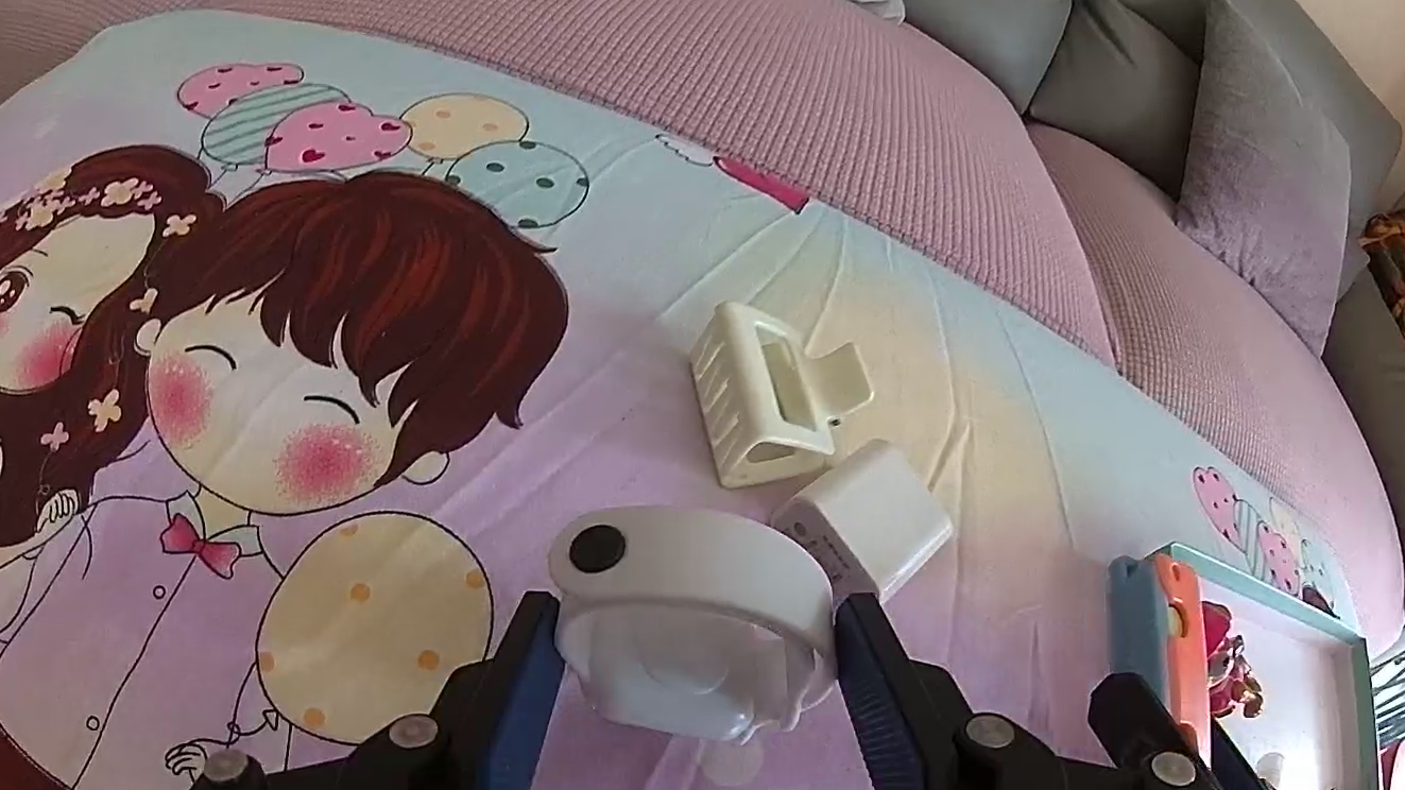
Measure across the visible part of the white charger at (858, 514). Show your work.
Real size ≈ 4.0 cm
Edges: (824, 473), (909, 577)
Size in the image = √((909 - 824)² + (577 - 473)²) = 134 px
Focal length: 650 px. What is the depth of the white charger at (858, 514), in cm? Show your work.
Distance = focal length × real size / size in the image = 650 × 4.0 / 134 = 19.4 cm
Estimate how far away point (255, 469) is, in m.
0.15
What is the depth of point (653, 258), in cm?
24.6
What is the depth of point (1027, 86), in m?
0.72
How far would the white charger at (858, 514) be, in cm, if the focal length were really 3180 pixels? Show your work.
Distance = focal length × real size / size in the image = 3180 × 4.0 / 134 = 94.9 cm
